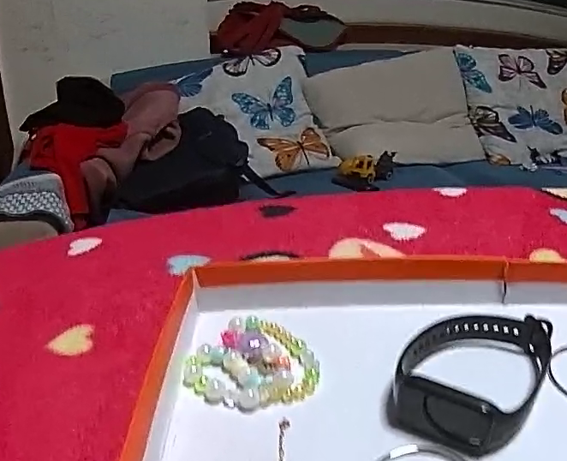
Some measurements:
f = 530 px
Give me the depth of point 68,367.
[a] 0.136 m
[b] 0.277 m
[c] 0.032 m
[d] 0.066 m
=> [b]
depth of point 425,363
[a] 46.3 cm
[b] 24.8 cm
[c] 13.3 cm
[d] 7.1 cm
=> [b]
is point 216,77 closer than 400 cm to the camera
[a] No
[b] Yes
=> [b]
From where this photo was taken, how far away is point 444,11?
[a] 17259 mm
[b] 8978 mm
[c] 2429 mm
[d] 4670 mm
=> [c]
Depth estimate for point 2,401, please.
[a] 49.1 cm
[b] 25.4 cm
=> [b]
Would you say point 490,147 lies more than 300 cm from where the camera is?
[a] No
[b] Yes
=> [a]
